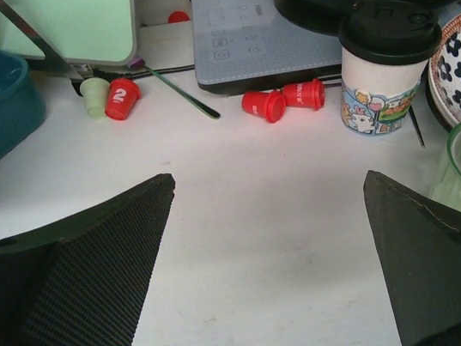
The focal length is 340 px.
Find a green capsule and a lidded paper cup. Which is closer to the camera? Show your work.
Green capsule: pixel (94, 95), depth ≈ 39.6 cm
Lidded paper cup: pixel (388, 72), depth ≈ 28.9 cm
Comparison: 28.9 < 39.6
Answer: lidded paper cup
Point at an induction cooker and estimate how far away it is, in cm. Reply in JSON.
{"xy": [257, 37], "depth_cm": 41.4}
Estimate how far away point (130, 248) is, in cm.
10.9
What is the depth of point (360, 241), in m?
0.29
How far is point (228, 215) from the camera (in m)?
0.31
